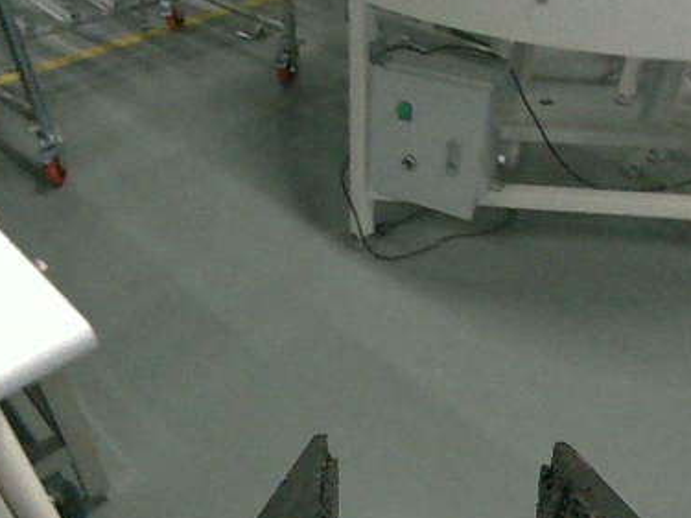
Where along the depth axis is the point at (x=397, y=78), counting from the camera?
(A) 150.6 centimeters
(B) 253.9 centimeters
A
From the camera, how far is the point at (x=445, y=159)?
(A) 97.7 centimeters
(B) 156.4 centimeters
B
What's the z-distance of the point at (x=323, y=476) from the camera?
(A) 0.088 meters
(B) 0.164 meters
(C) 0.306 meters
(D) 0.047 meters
A
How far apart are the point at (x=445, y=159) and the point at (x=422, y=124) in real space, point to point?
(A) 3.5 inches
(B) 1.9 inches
A
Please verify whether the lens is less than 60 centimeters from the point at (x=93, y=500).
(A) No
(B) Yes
A
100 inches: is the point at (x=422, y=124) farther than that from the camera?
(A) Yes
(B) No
B
